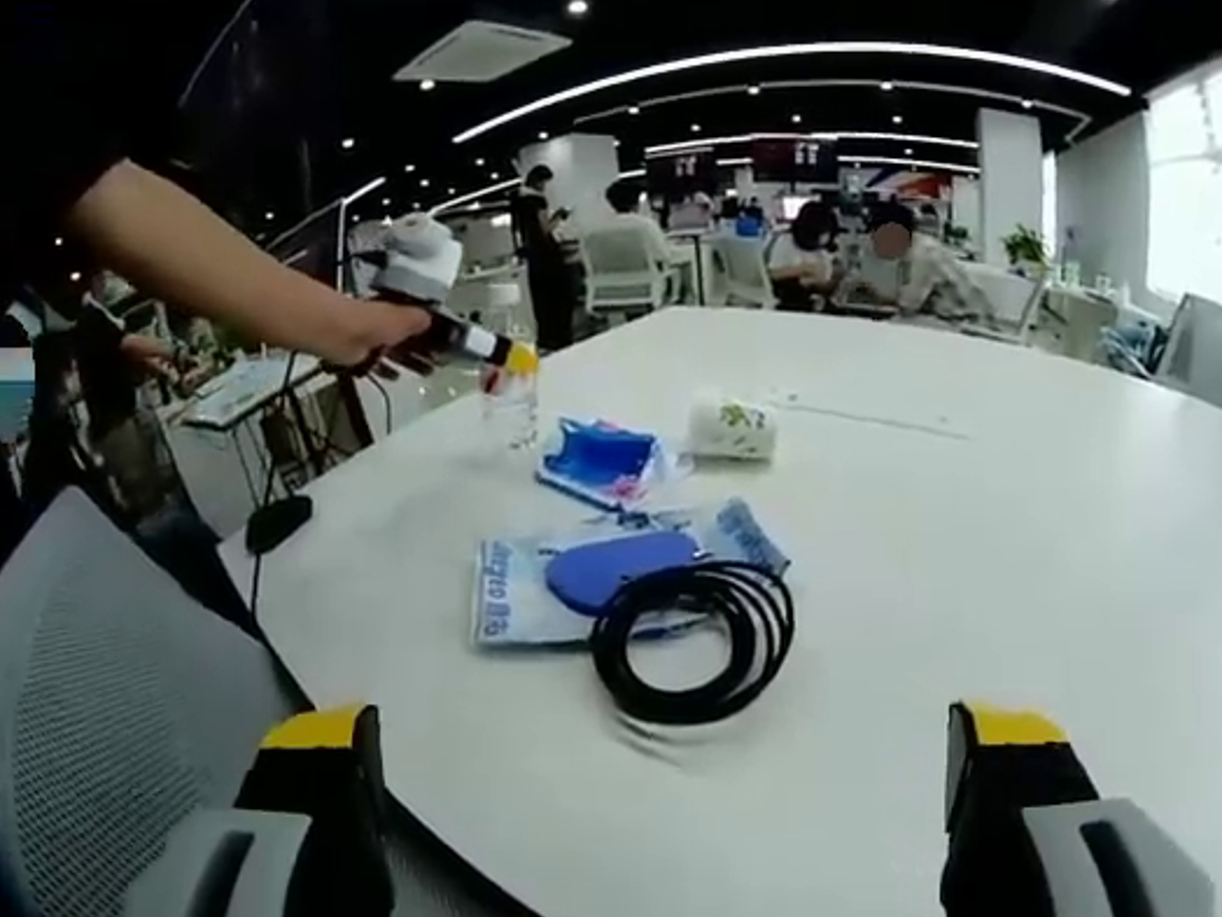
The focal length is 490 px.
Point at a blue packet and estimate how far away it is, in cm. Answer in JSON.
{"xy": [605, 458], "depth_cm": 47.2}
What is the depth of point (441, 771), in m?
0.221
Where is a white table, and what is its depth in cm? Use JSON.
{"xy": [1071, 556], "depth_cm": 30.5}
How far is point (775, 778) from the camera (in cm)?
21.0
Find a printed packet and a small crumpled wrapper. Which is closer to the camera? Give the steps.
Printed packet: at (516, 605), depth ≈ 31.9 cm
Small crumpled wrapper: at (731, 430), depth ≈ 46.1 cm
Compare the depths: 31.9 < 46.1
Closer to the camera: printed packet
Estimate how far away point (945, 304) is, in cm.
193.0
